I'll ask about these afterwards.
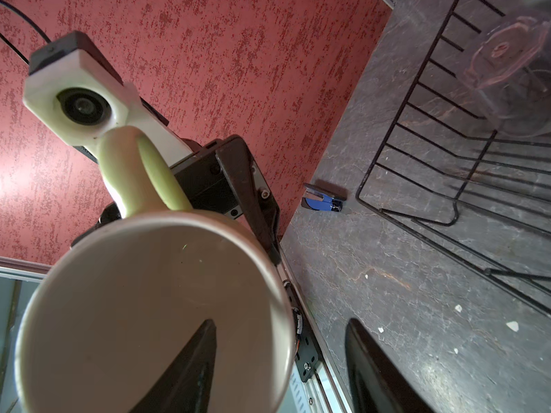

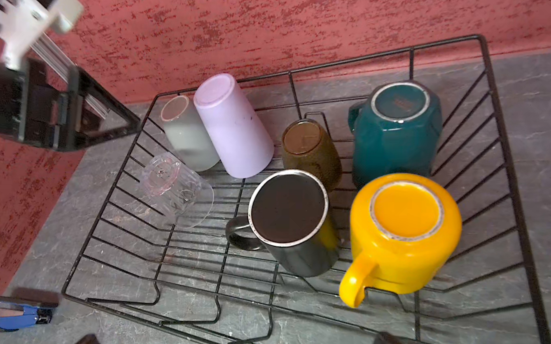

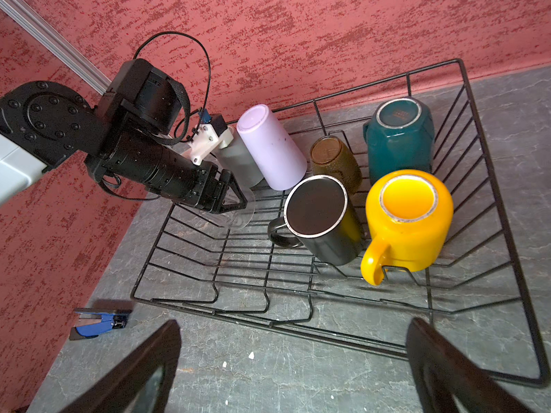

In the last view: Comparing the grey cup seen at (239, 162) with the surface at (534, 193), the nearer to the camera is the surface at (534, 193).
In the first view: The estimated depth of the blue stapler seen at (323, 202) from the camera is five hundred forty-six millimetres.
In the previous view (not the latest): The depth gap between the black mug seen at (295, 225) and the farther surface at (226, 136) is one hundred thirteen millimetres.
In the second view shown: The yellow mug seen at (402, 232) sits two hundred thirty-four millimetres from the camera.
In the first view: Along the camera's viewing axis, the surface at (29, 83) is one hundred two millimetres out.
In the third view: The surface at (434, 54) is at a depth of three hundred eighty-nine millimetres.
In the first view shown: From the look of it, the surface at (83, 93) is one hundred ten millimetres from the camera.
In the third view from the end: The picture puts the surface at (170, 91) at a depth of five hundred seventy-two millimetres.
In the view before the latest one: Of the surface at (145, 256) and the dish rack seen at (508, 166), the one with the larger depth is the surface at (145, 256).
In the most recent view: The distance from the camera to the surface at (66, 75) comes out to six hundred thirty-three millimetres.
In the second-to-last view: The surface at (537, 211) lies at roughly three hundred thirty-eight millimetres from the camera.
